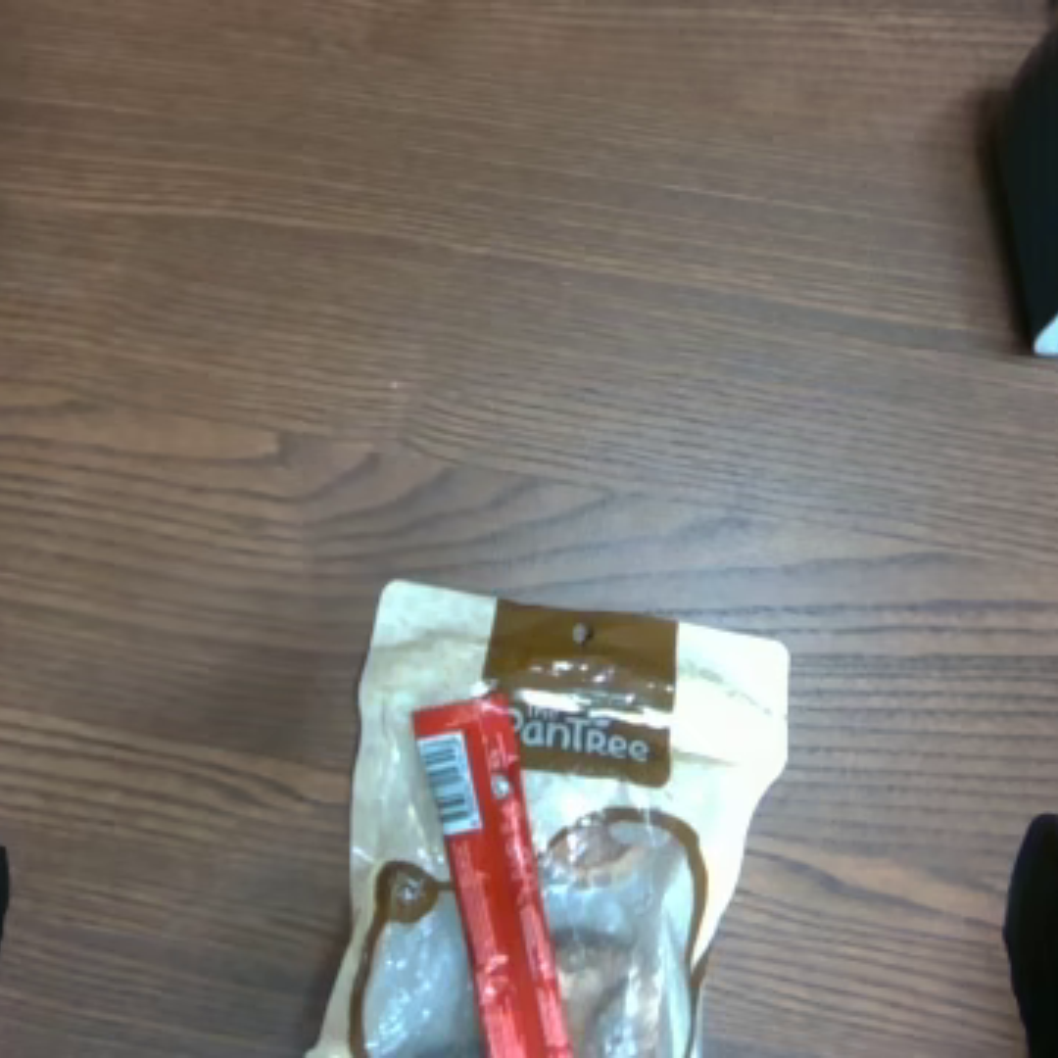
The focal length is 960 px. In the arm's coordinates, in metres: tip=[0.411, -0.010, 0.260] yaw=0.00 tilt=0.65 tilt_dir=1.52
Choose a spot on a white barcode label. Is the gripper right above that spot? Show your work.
White barcode label: pixel (442, 750)
Where the gripper would land: (465, 765)
Error right in the picture ≈ -0.008 m
Error up in the picture ≈ 0.005 m
Picture right, in the arm's axes = (cos(yaw), sin(yaw)) = (cos(0.00), sin(0.00)) = (1.000, 0.000)
Picture up, in the arm's axes = (-sin(yaw), cos(yaw)) = (0.000, 1.000)
Move = error right * picture right + error up * picture up = -0.008 * (1.000, 0.000) + 0.005 * (0.000, 1.000) = (-0.008, 0.005) m
New position = tip + move = (0.411, -0.010) + (-0.008, 0.005) = (0.403, -0.005) m
Length of the move = sqrt((-0.008)^2 + 0.005^2) = 0.009 m
Lined up (within 0.02 m)? 0.009 < 0.02, so yes
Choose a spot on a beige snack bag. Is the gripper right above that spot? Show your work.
Beige snack bag: pixel (650, 700)
Where the gripper would land: (465, 765)
Error right in the picture ≈ 0.067 m
Error up in the picture ≈ 0.023 m
Picture right, in the arm's axes = (cos(yaw), sin(yaw)) = (cos(0.00), sin(0.00)) = (1.000, 0.000)
Picture up, in the arm's axes = (-sin(yaw), cos(yaw)) = (0.000, 1.000)
Move = error right * picture right + error up * picture up = 0.067 * (1.000, 0.000) + 0.023 * (0.000, 1.000) = (0.067, 0.023) m
New position = tip + move = (0.411, -0.010) + (0.067, 0.023) = (0.478, 0.013) m
Length of the move = sqrt(0.067^2 + 0.023^2) = 0.071 m
Lined up (within 0.02 m)? 0.071 >= 0.02, so no
